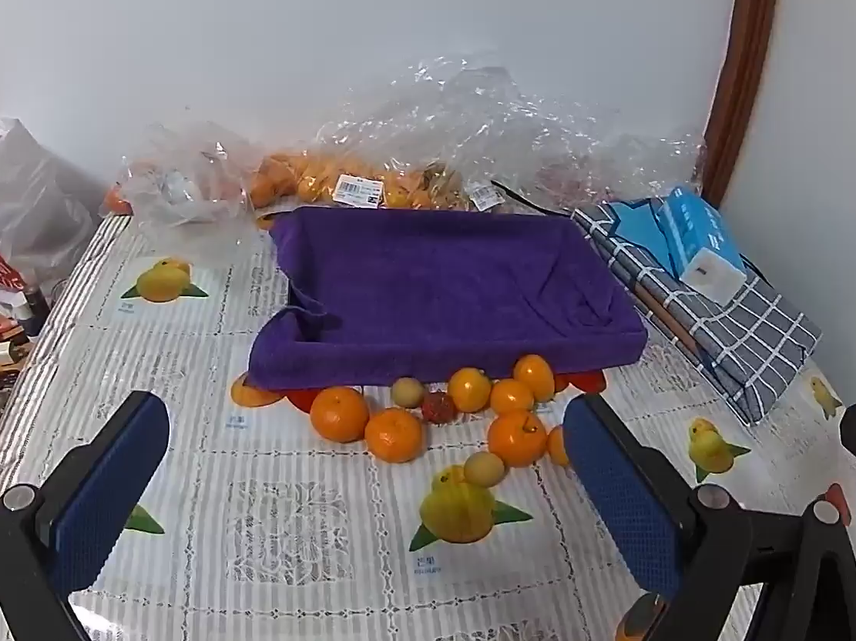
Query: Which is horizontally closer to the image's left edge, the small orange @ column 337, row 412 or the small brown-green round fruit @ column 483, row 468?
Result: The small orange
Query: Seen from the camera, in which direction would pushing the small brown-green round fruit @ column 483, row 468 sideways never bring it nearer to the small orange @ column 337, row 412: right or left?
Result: Right
